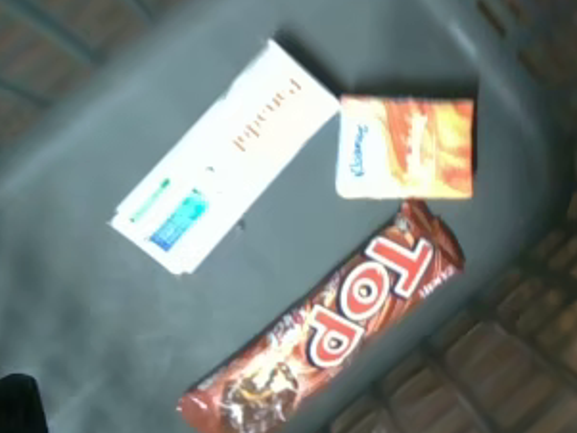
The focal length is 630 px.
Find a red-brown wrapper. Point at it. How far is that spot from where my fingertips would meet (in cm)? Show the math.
Where the fingertips would meet: pixel (333, 410), depth ≈ 9.5 cm
Red-brown wrapper: pixel (240, 403), depth ≈ 33.9 cm
Forward = object depth - fingertip depth = 33.9 - 9.5 = 24.4 cm
Right of the fingertips ≈ -5.3 cm
Down from the fingertips ≈ 8.2 cm
Distance = √(forward² + right² + down²) = √(24.4² + (-5.3)² + 8.2²) = 26.3 cm
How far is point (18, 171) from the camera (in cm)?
34.2
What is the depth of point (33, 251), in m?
0.344
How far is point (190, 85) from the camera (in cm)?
35.0
